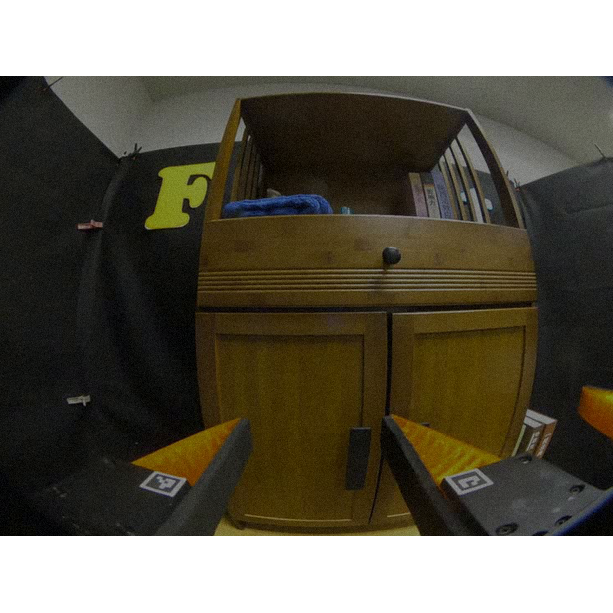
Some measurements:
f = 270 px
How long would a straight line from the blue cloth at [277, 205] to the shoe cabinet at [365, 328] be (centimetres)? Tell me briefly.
roughly 27.4 cm
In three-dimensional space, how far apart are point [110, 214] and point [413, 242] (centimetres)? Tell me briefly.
Around 107.8 cm.
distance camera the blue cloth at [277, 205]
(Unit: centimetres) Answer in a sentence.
Its depth is about 42.5 cm.
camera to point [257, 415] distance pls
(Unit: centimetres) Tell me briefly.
About 36.4 cm.
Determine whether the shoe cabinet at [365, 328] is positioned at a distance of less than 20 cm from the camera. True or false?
false
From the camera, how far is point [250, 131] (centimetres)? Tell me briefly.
56.2 cm.
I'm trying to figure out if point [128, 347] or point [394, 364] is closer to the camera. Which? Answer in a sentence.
Point [394, 364] is closer to the camera.
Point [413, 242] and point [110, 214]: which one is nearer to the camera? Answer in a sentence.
Point [413, 242] is closest.
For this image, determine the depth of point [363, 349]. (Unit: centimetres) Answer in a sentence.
The depth is 36.0 cm.
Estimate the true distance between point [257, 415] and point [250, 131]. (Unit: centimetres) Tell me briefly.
Roughly 75.2 cm in a straight line.
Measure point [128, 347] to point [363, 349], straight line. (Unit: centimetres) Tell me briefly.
Best guess: 83.9 cm.
